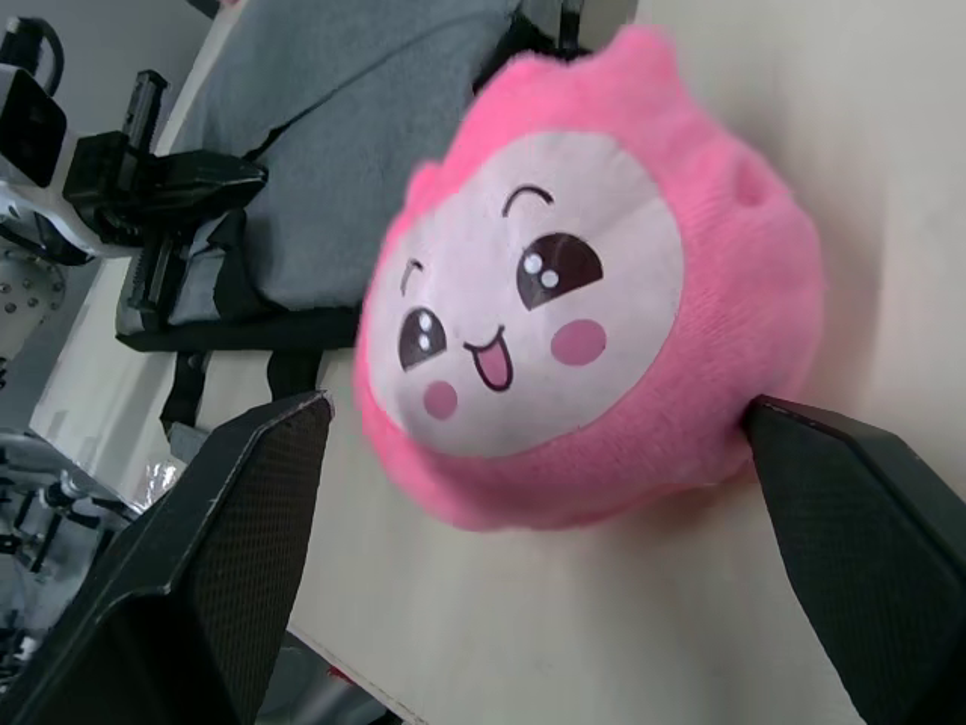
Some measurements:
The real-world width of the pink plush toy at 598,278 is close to 3.4 inches.
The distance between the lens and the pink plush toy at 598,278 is 3.7 inches.
